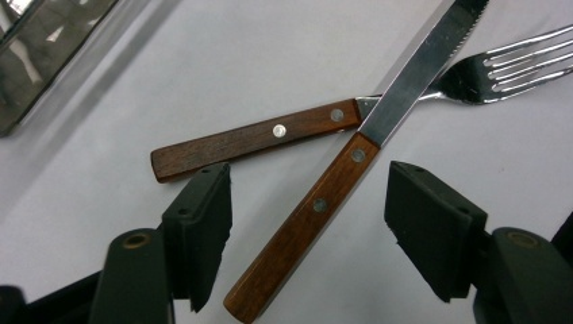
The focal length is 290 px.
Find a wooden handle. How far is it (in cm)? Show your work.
Pixel: (265, 276)
Endpoints: (288, 217), (315, 238)
Size in pixels = √((315 − 288)² + (238 − 217)²) = 34 px
True size ≈ 1.5 cm
Distance from the camera = focal length × true size / size in pixels = 290 × 1.5 / 34 = 12.8 cm
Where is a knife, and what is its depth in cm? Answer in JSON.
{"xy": [442, 35], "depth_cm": 13.5}
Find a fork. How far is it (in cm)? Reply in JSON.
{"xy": [496, 74], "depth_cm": 13.9}
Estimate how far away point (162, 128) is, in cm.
14.4
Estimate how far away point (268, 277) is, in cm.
12.7
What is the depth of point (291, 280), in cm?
13.4
